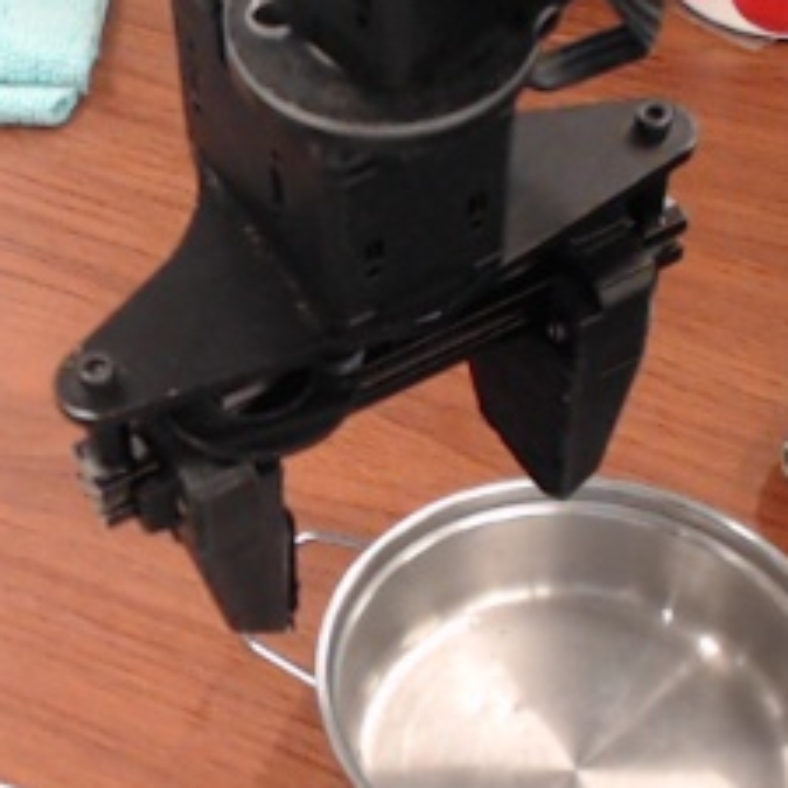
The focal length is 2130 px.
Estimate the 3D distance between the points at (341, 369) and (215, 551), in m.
0.032
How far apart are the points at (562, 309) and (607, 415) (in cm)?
2.7
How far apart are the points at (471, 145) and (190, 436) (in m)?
0.059
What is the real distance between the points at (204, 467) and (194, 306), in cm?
2.3
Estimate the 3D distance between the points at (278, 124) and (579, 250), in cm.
6.2
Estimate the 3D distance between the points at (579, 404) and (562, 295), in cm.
2.2
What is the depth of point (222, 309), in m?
0.297
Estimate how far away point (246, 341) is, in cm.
29.3
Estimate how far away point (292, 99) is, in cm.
25.8
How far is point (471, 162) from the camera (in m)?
0.279
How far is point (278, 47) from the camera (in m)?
0.263
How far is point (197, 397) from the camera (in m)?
0.291
